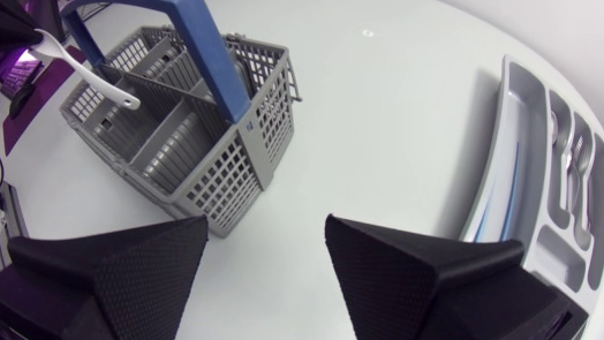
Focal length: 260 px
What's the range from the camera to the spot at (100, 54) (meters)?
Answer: 0.213
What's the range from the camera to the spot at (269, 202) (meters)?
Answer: 0.262
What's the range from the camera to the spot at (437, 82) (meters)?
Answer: 0.330
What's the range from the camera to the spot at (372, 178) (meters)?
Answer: 0.269
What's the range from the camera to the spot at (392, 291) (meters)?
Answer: 0.064
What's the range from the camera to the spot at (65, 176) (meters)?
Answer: 0.287
